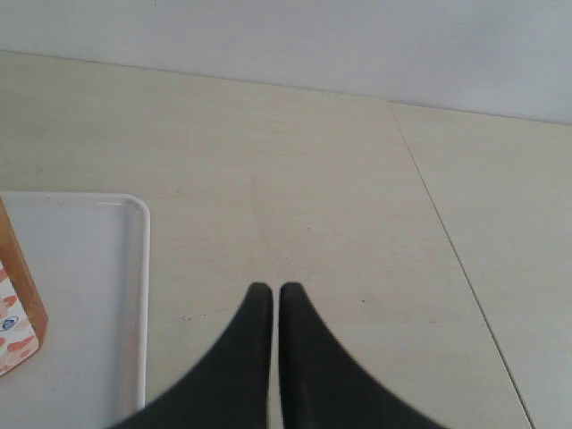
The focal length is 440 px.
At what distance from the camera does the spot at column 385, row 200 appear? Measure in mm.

603 mm.

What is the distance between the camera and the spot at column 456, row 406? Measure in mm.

431 mm.

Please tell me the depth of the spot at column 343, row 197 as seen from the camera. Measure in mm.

587 mm.

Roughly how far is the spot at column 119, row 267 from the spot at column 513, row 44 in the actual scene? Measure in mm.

679 mm.

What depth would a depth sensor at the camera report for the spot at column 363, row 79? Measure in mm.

738 mm.

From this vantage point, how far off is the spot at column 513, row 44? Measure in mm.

717 mm.

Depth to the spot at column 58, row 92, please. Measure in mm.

599 mm.

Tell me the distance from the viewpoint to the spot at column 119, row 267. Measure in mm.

445 mm.

